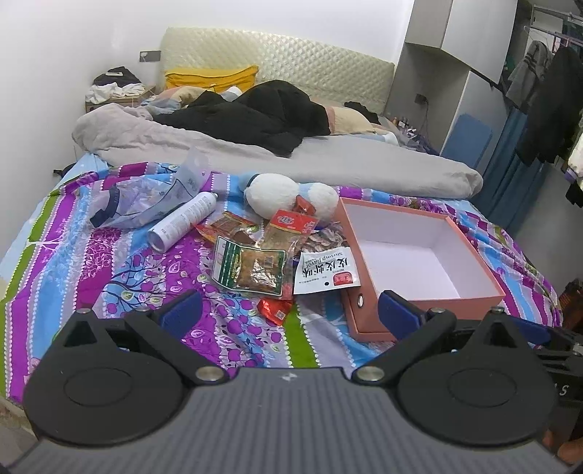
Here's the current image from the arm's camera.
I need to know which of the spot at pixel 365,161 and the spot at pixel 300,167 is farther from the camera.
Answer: spot at pixel 365,161
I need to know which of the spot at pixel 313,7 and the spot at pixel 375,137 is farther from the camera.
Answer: spot at pixel 313,7
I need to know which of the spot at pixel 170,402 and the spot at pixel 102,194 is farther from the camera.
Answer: spot at pixel 102,194
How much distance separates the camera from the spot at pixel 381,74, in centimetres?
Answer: 190
